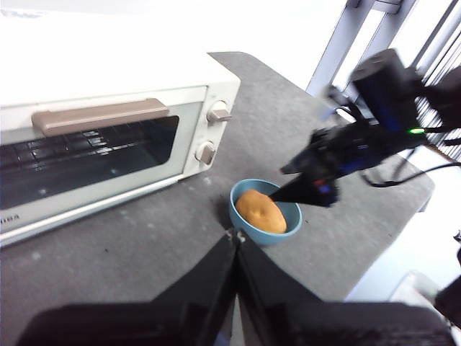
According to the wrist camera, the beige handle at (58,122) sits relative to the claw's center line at 1.0 centimeters up.
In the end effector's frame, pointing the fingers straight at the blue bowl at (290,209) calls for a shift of 9.0 centimeters to the right and 17.5 centimeters down.
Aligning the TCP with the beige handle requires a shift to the left.
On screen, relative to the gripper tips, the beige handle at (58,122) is higher.
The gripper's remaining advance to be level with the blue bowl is 38.2 centimeters.
